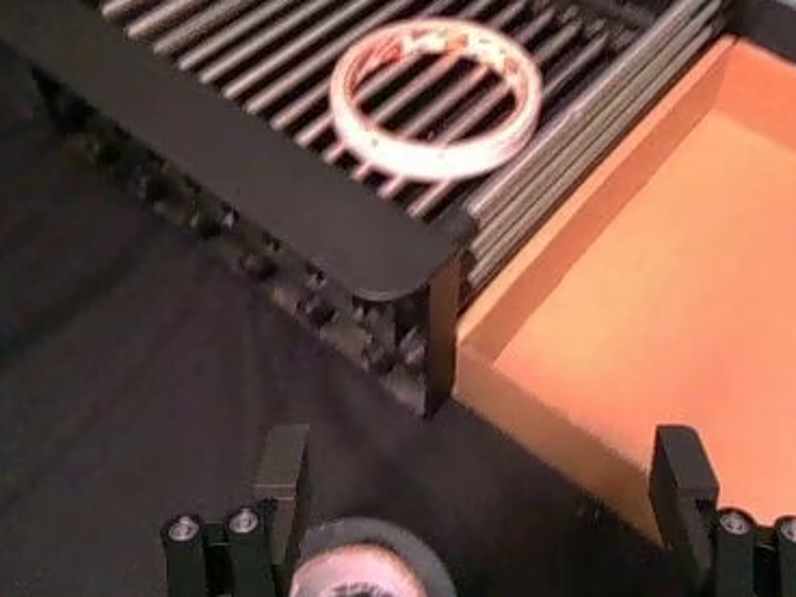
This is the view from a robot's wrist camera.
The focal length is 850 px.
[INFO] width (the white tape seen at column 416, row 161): 9.1 cm
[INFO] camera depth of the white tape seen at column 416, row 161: 34.6 cm
